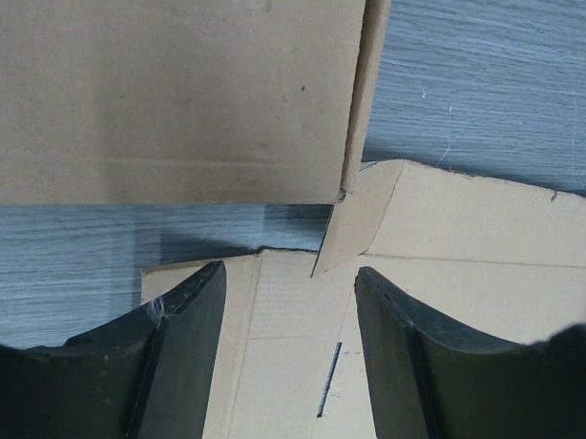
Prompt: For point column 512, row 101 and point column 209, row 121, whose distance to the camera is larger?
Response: Point column 512, row 101.

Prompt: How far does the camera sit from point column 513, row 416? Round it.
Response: 5 cm.

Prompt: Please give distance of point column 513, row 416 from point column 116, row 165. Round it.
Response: 10 cm.

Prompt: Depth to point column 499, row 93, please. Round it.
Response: 22 cm.

